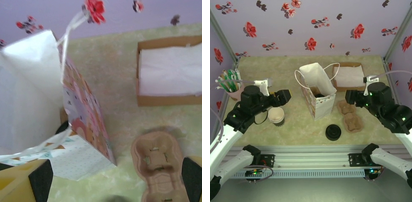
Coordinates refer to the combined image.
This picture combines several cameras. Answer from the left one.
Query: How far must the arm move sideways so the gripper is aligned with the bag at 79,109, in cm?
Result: 5.3 left
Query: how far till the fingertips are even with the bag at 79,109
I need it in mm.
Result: 147
